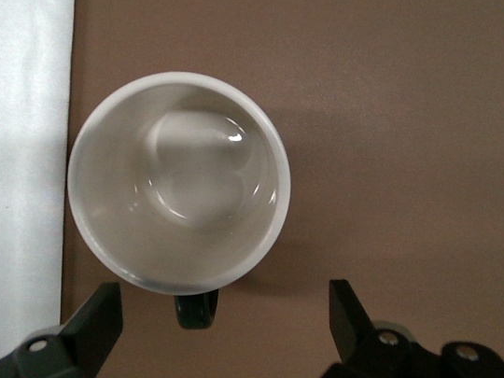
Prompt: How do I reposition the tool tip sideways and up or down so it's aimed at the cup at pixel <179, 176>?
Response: 3.4 centimetres left / 3.7 centimetres up

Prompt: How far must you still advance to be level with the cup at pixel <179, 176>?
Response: Roughly 7.9 centimetres

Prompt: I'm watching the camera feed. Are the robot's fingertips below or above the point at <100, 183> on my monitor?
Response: Below

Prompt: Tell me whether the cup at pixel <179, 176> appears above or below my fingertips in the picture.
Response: Above

